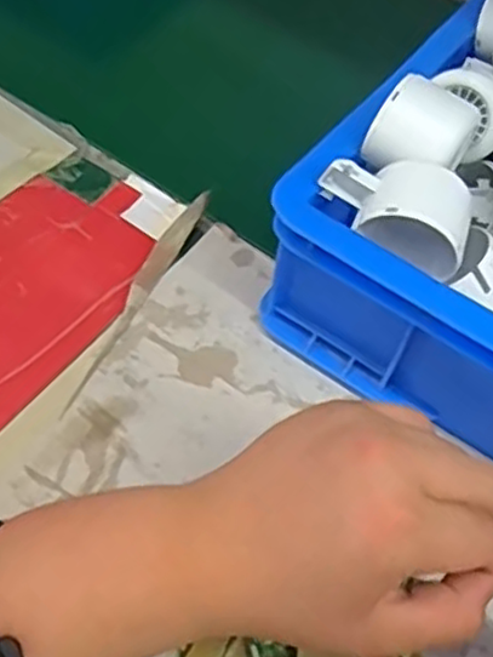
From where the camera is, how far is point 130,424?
472 mm

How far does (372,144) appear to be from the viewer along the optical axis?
43.6 cm

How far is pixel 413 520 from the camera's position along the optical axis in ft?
0.961

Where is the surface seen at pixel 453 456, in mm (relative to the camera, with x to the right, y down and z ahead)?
(83, 50, 329)

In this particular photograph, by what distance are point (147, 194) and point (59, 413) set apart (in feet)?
0.607

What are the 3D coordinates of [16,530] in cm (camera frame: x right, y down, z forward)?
(-9.8, 8.4, 34.1)

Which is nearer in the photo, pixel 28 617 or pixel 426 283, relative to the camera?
pixel 28 617

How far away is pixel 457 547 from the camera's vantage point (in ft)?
1.000

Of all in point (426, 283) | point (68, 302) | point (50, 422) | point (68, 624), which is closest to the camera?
point (68, 624)

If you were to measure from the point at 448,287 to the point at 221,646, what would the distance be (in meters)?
0.212

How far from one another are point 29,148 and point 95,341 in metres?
0.191

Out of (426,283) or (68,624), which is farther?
(426,283)

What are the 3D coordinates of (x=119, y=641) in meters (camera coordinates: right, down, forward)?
(-0.050, 0.120, 0.318)

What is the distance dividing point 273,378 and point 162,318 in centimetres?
8.2

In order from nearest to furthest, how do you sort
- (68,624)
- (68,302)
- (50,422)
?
(68,624), (50,422), (68,302)

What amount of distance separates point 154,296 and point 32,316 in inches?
3.16

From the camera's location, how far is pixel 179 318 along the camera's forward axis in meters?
0.515

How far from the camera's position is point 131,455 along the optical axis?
46.1 cm

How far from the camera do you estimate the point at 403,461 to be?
1.012 feet

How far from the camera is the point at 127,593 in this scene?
1.035 feet

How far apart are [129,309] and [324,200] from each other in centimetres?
15.0

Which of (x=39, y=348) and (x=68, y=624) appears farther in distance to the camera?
(x=39, y=348)

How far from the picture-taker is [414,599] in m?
0.323
